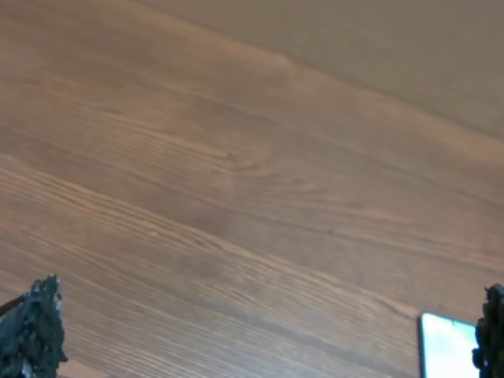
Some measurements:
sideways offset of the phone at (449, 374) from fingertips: Right by 6.8in.
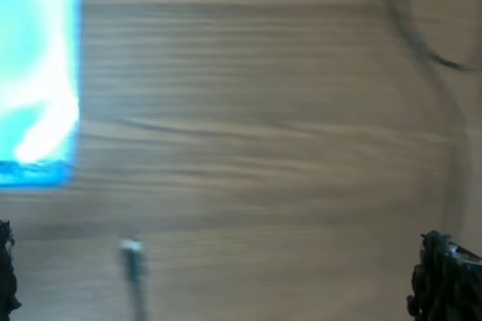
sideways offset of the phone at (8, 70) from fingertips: Left by 5.3in.
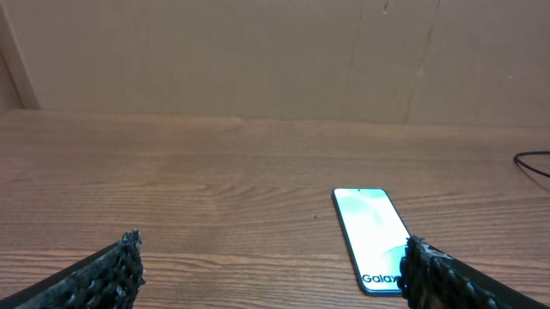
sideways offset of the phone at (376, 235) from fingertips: Right by 4.6in.
